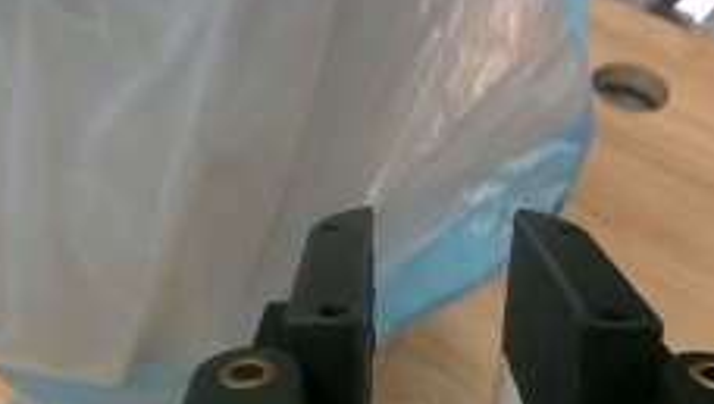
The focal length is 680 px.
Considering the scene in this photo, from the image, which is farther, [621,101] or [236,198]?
[621,101]

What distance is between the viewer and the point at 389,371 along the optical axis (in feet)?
0.989

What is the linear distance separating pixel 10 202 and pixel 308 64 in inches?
1.99

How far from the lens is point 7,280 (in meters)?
0.111

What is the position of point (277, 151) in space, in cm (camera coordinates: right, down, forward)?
(-1.4, -0.9, 12.2)

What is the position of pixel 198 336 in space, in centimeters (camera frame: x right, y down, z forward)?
(-3.4, 2.9, 14.7)

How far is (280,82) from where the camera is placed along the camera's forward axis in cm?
10.9

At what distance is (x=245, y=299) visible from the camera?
145 millimetres

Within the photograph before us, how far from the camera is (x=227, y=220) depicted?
12.3 cm

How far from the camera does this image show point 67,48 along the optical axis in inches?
3.64

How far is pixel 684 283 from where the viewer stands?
33.2 centimetres

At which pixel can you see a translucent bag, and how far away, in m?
(104, 129), 0.101 m

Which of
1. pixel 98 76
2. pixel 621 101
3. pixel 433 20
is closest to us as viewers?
pixel 98 76

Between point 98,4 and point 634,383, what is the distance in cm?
8.1

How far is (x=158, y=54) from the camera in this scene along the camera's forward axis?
9.6 cm

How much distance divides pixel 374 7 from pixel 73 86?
0.055m

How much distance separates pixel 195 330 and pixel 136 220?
0.042 metres
